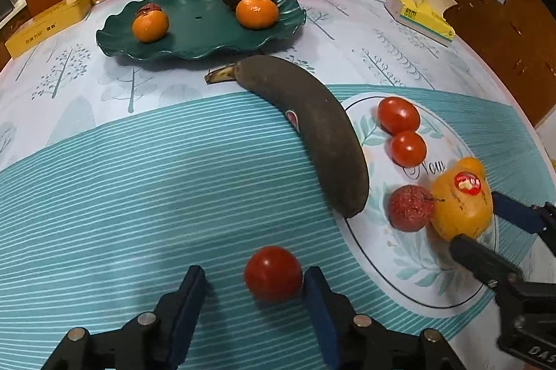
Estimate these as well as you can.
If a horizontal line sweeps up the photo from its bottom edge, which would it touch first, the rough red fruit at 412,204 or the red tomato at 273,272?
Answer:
the red tomato
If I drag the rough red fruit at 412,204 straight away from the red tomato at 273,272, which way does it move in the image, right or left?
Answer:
right
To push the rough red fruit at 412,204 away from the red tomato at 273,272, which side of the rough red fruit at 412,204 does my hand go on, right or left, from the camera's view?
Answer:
left
